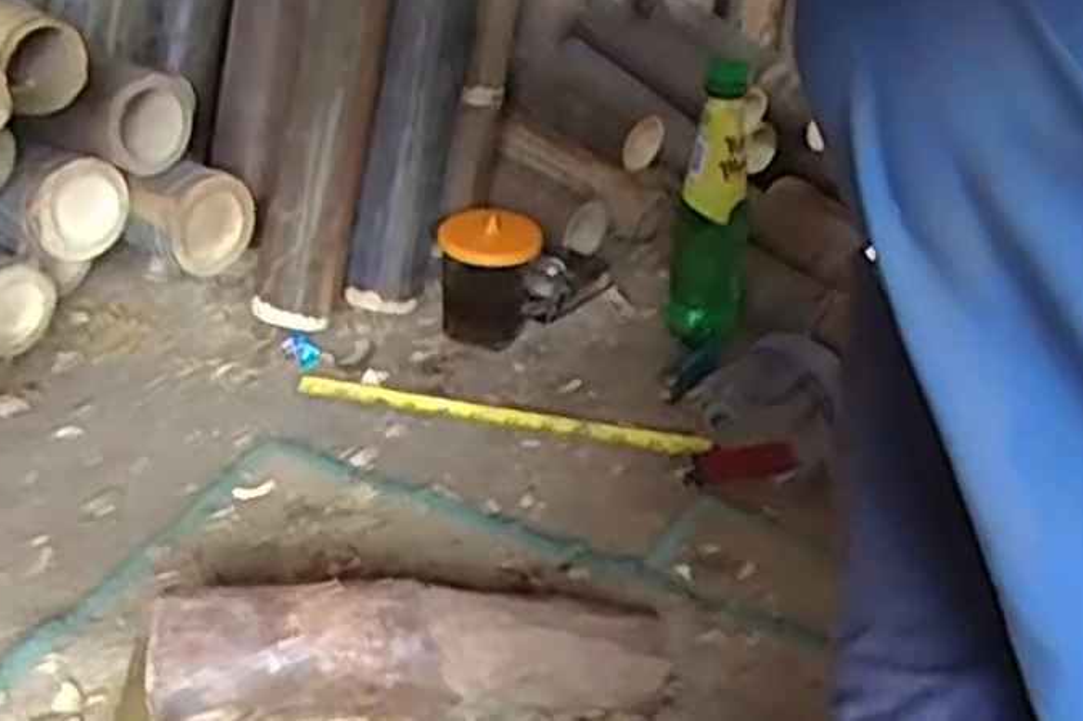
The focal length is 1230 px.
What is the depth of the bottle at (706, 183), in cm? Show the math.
Edge pixels: (732, 57), (695, 347)
Actual span ≈ 22.2 cm
Apparent span = √((732 − 695)² + (347 − 57)²) = 292 px
Depth = focal length × actual span ÷ apparent span = 1230 × 22.2 ÷ 292 = 93.5 cm
